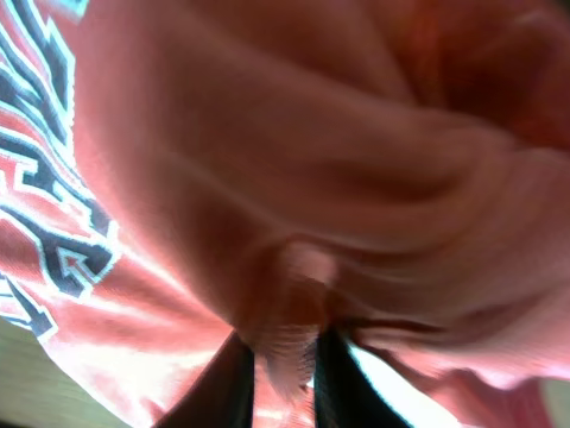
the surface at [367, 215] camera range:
10 cm
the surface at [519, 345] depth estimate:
11 cm
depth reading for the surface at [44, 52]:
11 cm
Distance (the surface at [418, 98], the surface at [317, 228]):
4 cm
